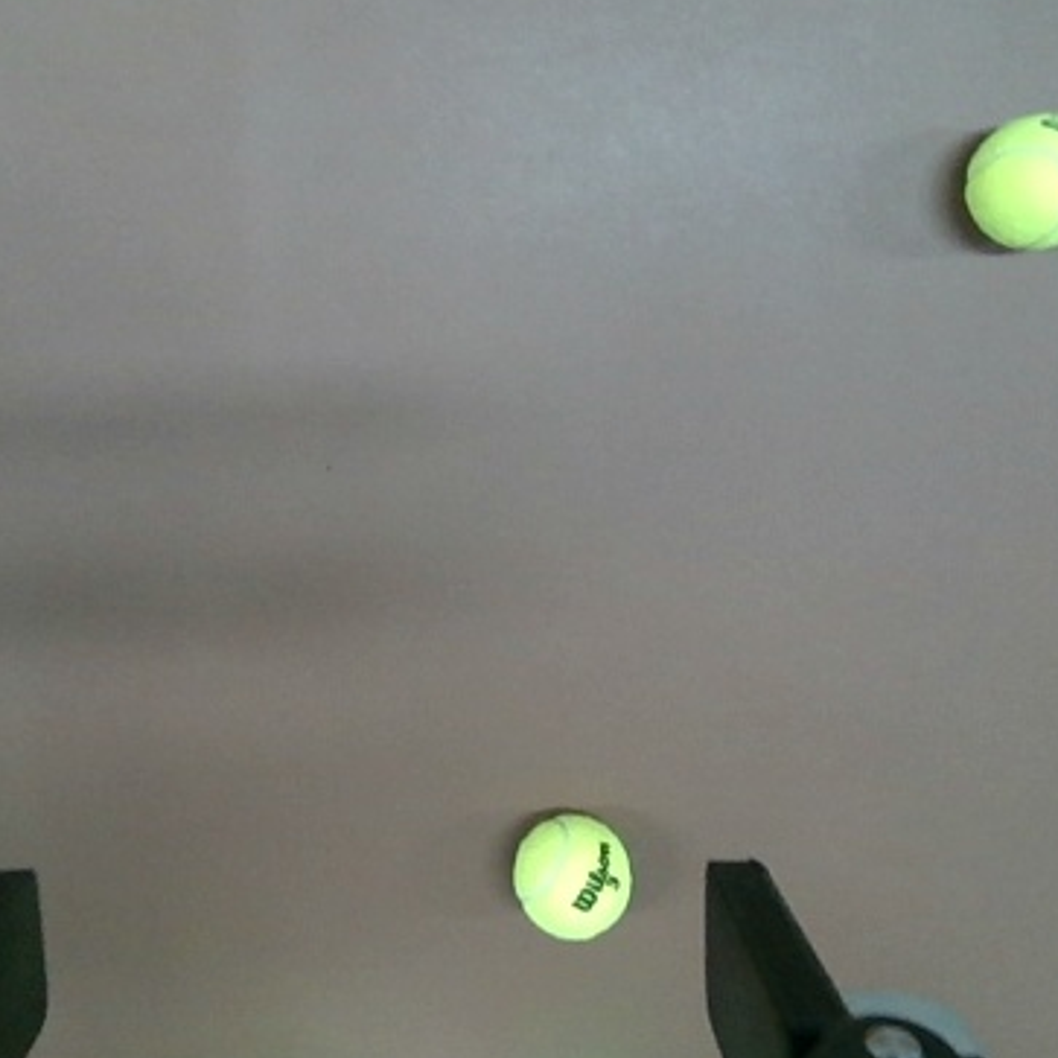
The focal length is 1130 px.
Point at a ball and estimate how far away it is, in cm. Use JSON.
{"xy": [1041, 176], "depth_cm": 54.5}
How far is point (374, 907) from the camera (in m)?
0.70
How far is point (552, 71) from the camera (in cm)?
59.3
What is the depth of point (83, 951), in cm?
71.3
